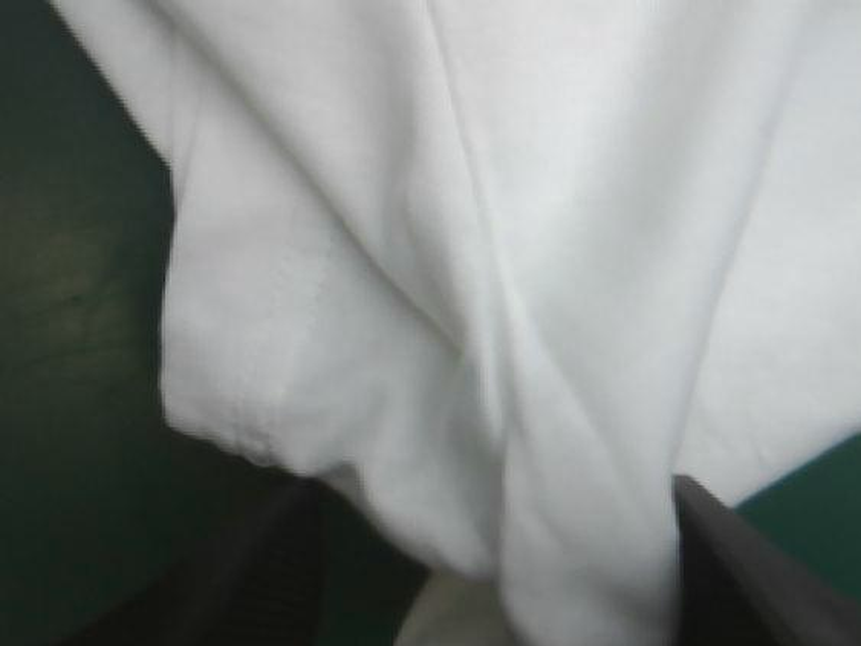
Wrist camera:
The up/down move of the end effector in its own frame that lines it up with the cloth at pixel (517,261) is 4 cm up.
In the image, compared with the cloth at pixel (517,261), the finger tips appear lower.
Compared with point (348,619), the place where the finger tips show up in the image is higher.
